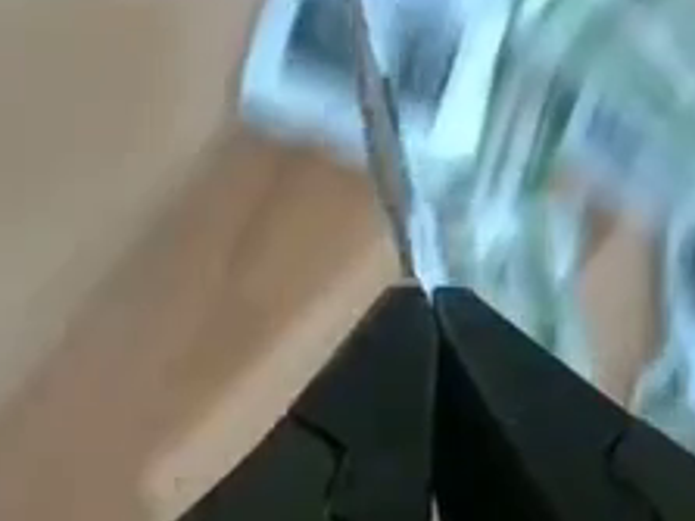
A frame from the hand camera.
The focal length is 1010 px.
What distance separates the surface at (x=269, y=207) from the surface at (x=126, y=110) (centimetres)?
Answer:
roughly 3 cm
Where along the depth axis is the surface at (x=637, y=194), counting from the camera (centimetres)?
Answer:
roughly 24 cm
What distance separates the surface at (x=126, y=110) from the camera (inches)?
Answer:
roughly 7 in
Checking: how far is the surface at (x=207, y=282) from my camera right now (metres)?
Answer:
roughly 0.20 m
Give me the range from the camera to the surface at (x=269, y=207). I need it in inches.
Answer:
roughly 8 in
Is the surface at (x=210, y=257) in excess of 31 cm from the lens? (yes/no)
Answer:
no
